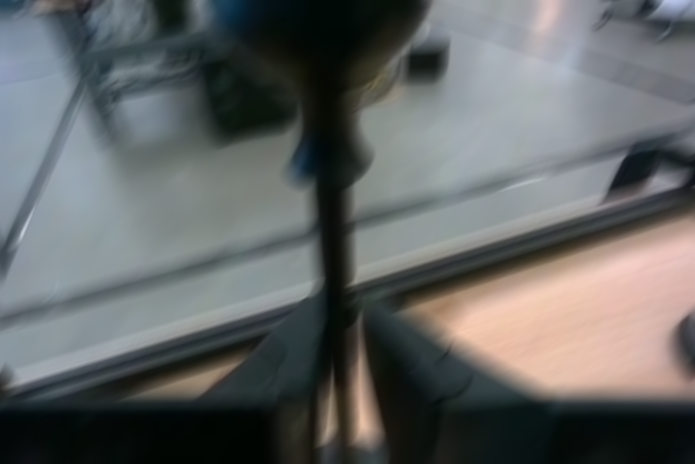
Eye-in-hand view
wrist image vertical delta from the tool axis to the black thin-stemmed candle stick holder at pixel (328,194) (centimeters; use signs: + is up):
3.7
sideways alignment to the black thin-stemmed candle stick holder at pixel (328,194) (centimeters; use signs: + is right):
-0.6
